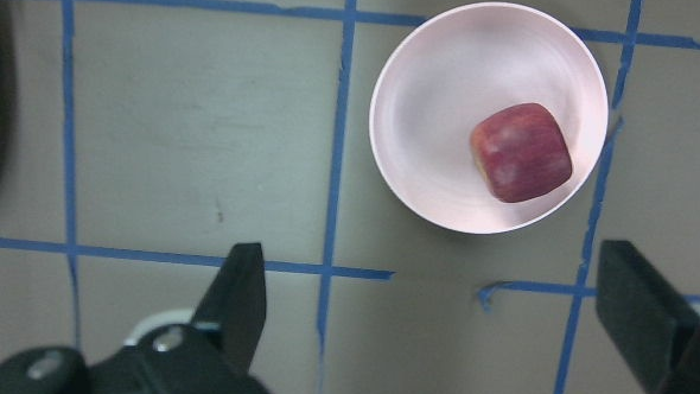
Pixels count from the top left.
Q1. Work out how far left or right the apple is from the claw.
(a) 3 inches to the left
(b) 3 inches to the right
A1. b

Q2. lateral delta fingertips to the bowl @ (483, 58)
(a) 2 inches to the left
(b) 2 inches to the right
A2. b

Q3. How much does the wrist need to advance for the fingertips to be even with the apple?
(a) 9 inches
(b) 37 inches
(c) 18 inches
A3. a

